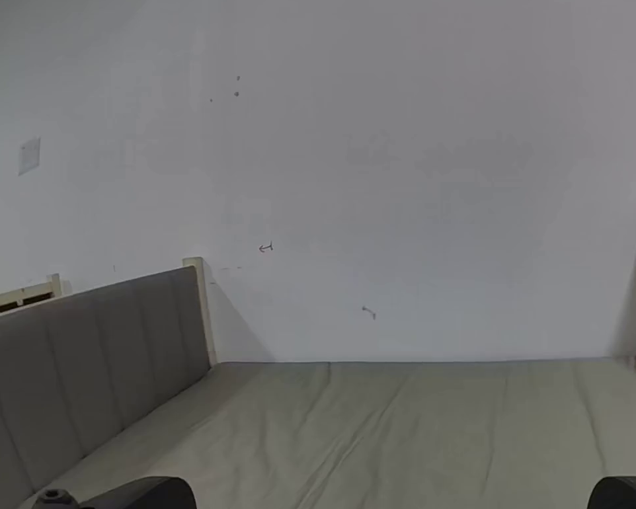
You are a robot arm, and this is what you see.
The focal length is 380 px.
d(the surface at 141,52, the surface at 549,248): 172.7 centimeters
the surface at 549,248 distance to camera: 100.0 centimeters
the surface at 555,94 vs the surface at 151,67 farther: The surface at 151,67
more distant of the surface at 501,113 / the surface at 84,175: The surface at 84,175
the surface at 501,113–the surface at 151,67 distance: 132.6 centimeters
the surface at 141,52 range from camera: 137.6 centimeters
